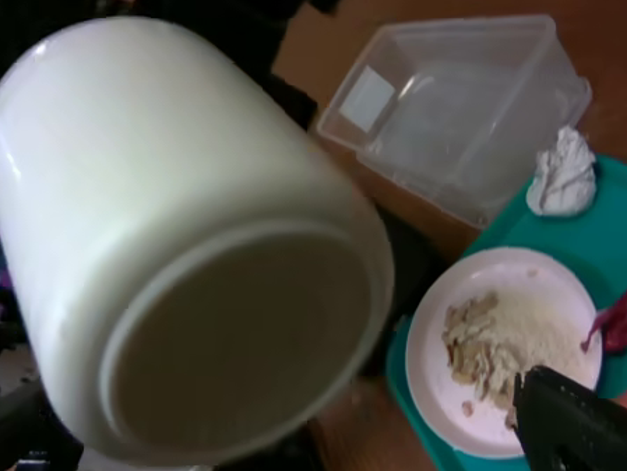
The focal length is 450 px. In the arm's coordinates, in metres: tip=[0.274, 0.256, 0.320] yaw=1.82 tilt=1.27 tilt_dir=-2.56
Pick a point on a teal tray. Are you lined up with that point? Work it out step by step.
Teal tray: pixel (601, 241)
Where the gripper would land if lowered vertically: (302, 389)
Error right in the image ≈ 0.019 m
Error up in the image ≈ 0.206 m
Image right, in the arm's axes = (cos(yaw), sin(yaw)) = (cos(1.82), sin(1.82)) = (-0.247, 0.969)
Image up, in the arm's axes = (-sin(yaw), cos(yaw)) = (-0.969, -0.247)
Move = error right × image right + error up × image up = 0.019 × (-0.247, 0.969) + 0.206 × (-0.969, -0.247) = (-0.204, -0.032) m
New position = tip + move = (0.274, 0.256) + (-0.204, -0.032) = (0.070, 0.224) m
Distance to move = √((-0.204)² + (-0.032)²) = 0.206 m
Lined up (within 0.02 m)? 0.206 ≥ 0.02, so no
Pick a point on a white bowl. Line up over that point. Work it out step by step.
White bowl: pixel (500, 269)
Where the gripper would land if lowered vertically: (302, 389)
Error right in the image ≈ -0.069 m (as if seen from straight overhead; perspective puts the point's pixel right of the landing spot)
Error up in the image ≈ 0.219 m
Image right, in the arm's axes = (cos(yaw), sin(yaw)) = (cos(1.82), sin(1.82)) = (-0.247, 0.969)
Image up, in the arm's axes = (-sin(yaw), cos(yaw)) = (-0.969, -0.247)
Move = error right × image right + error up × image up = -0.069 × (-0.247, 0.969) + 0.219 × (-0.969, -0.247) = (-0.195, -0.121) m
New position = tip + move = (0.274, 0.256) + (-0.195, -0.121) = (0.079, 0.135) m
Distance to move = √((-0.195)² + (-0.121)²) = 0.229 m
Lined up to begin with (within 0.02 m)? 0.229 ≥ 0.02, so no
